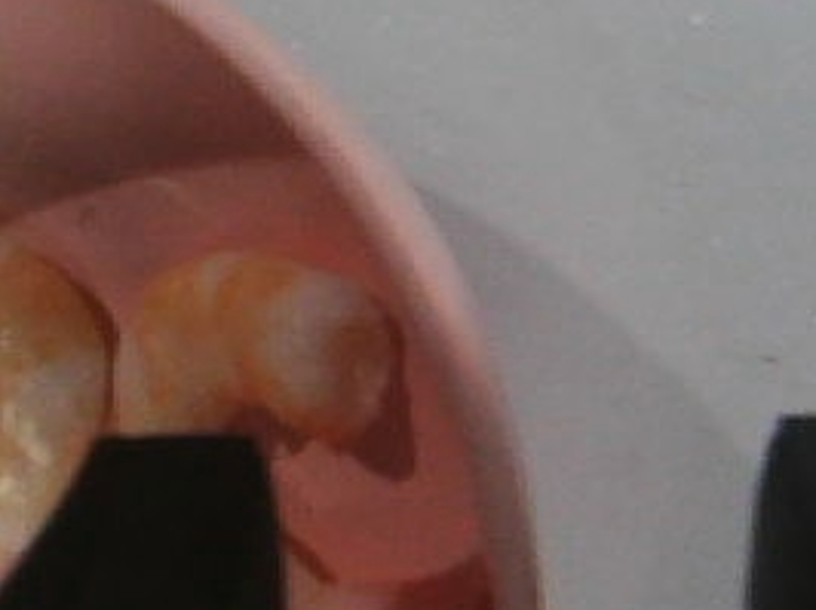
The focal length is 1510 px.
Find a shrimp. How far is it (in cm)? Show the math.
Position in the image: (237, 332)
Edge pixels: (255, 406), (265, 256)
Size in the image = √((265 − 255)² + (406 − 256)²) = 150 px
Physical size ≈ 1.6 cm
Distance = focal length × physical size / size in the image = 1510 × 1.6 / 150 = 16.1 cm
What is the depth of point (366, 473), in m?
0.159
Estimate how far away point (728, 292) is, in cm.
16.6
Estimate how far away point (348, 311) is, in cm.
15.6
